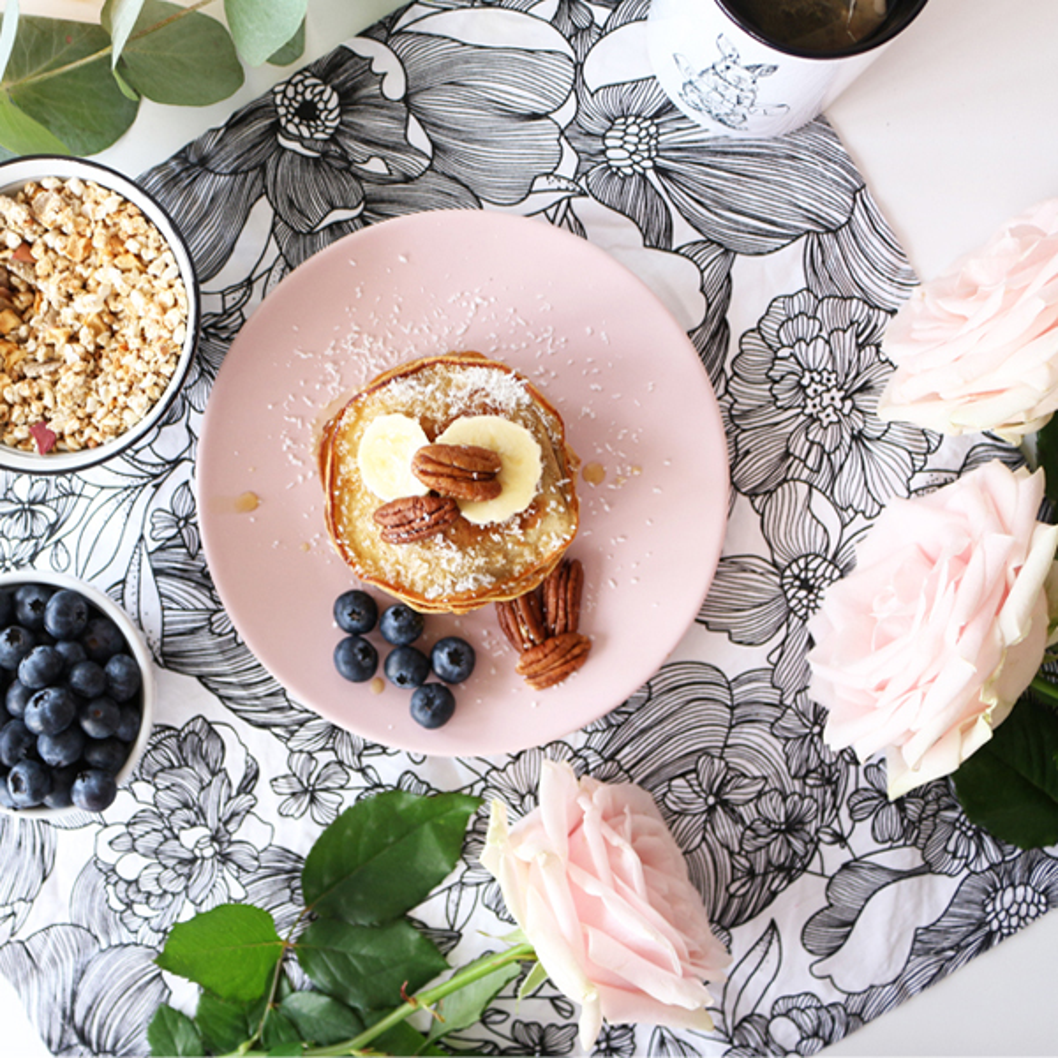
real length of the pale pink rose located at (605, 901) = 98 millimetres
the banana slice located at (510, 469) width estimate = 35 millimetres
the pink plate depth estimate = 470 millimetres
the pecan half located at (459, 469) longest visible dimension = 29 millimetres
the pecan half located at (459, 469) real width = 17 millimetres
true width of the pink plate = 191 millimetres
